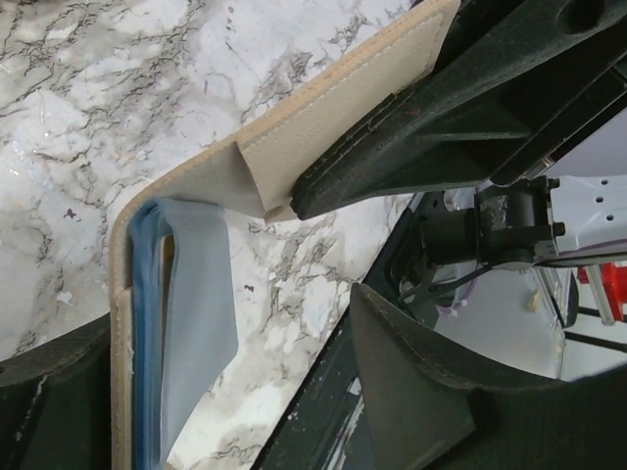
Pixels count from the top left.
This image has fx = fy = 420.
1. How far into the scene is the spot at pixel 138,207, counting from the camera? I need it in cm.
9cm
2. Tell me the distance between the camera and the spot at pixel 520,373. I need it in cm.
8cm
3. What's the depth to the spot at pixel 574,81? I need it in cm.
13cm
4. Check whether the distance from the camera to the spot at pixel 175,92 exceeds 40cm. Reply YES or NO.
NO
5. am i right that the spot at pixel 599,340 is further from camera than the spot at pixel 290,176
Reply YES or NO.
YES
6. what is distance between the spot at pixel 520,373 and the spot at pixel 574,81
I need it in cm.
9cm
